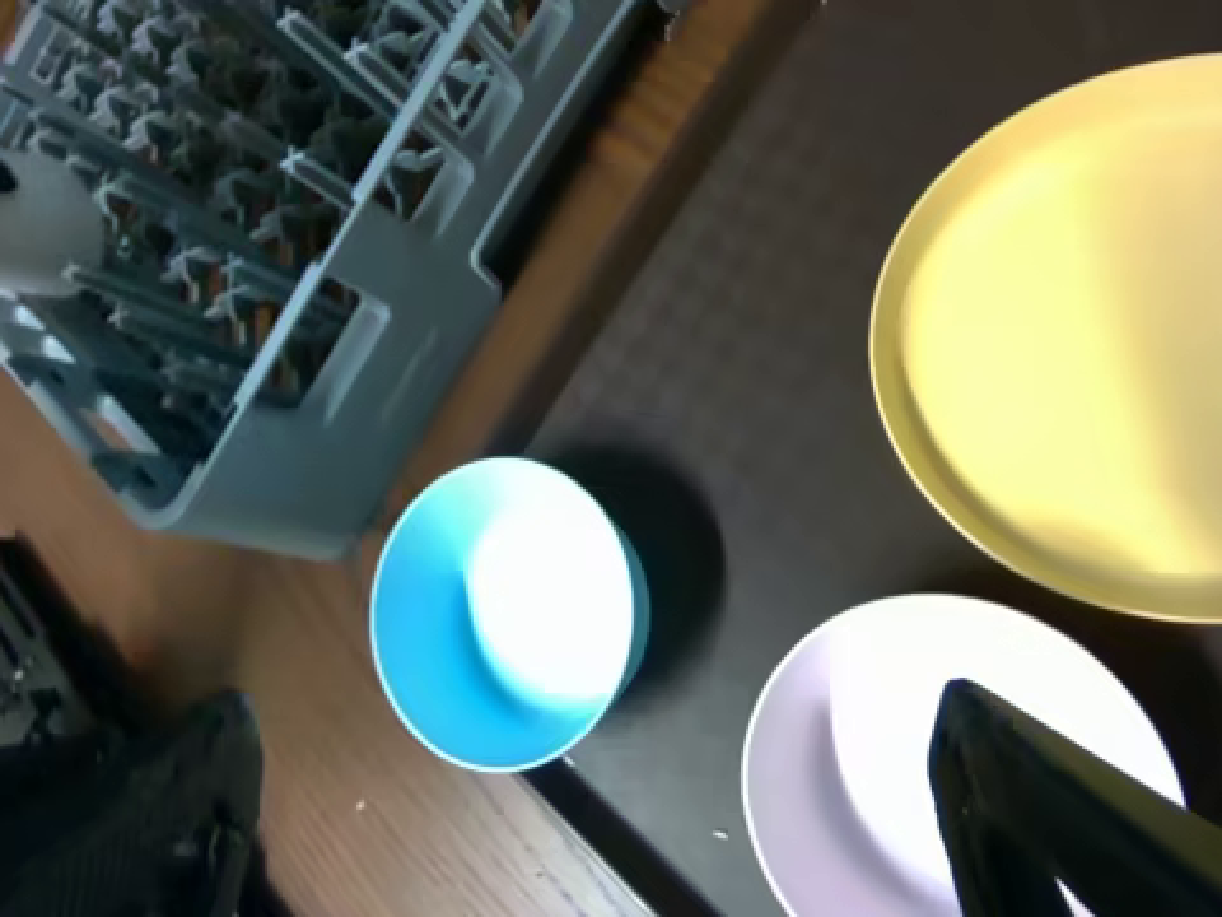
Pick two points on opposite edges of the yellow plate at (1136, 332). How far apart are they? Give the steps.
Physical size ≈ 18.2 cm
Edges: (1135, 67), (1135, 612)
Size in the image = 612 − 67 = 545 px
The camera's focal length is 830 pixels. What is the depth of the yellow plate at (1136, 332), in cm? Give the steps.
Distance from the camera = focal length × physical size ÷ size in the image = 830 × 18.2 ÷ 545 = 27.7 cm
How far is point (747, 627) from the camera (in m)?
0.321
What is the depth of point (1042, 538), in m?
0.278
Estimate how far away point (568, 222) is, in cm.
39.4
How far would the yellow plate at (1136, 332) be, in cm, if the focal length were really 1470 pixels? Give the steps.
Distance from the camera = focal length × physical size ÷ size in the image = 1470 × 18.2 ÷ 545 = 49.1 cm
